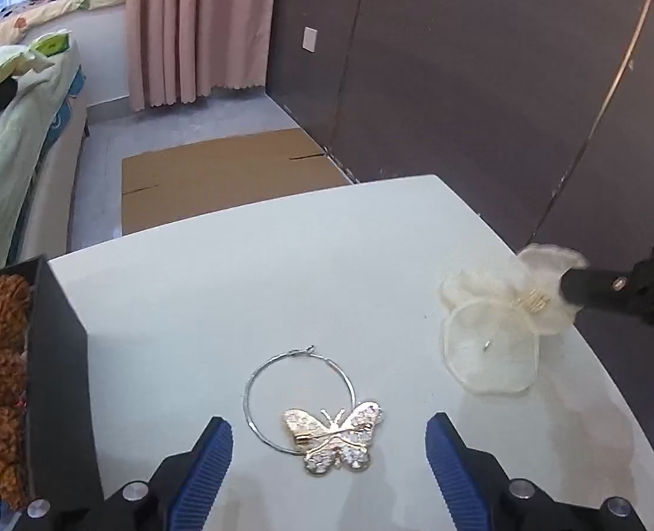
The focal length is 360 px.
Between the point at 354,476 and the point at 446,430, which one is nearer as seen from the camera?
the point at 446,430

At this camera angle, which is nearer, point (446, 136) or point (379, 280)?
point (379, 280)

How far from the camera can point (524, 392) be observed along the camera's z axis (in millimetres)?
171

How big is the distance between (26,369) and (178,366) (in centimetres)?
8.2

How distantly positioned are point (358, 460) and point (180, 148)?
127.8 centimetres

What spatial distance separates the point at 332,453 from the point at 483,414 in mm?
81

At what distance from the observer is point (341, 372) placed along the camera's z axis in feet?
0.553

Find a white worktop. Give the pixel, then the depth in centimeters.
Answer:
(224, 305), 18.8 centimeters

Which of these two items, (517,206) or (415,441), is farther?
(517,206)

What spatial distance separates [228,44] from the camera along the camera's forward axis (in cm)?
131.1

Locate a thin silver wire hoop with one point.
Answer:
(298,400)

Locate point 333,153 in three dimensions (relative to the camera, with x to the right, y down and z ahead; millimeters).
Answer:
(21, -385, 1196)

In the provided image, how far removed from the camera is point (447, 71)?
0.673 meters

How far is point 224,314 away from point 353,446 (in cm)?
9.3

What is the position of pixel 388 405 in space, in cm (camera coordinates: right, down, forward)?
(2.9, 6.5, 15.9)

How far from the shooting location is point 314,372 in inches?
6.57

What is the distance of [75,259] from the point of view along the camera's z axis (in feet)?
0.644

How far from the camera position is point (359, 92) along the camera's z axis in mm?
974

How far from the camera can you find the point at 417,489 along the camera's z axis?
13.1 cm

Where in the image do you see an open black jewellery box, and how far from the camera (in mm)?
(60, 387), 106 mm
